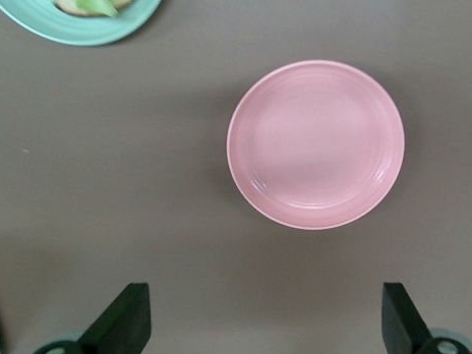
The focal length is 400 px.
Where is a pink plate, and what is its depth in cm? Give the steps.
Location: (314, 144)
Opposite edges: (227, 144), (404, 144)
Apparent span = 404 - 227 = 177 px
Real span: about 19.7 cm
Depth = focal length * real span / apparent span = 400 * 19.7 / 177 = 44.5 cm
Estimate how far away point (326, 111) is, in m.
0.45
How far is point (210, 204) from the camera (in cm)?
48.4
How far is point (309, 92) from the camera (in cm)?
43.9
